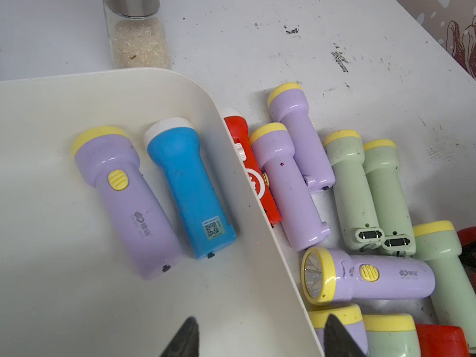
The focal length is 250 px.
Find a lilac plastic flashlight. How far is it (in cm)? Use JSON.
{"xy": [105, 155], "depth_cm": 19.6}
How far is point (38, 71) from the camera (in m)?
0.268
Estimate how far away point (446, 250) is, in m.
0.242
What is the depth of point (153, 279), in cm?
20.4
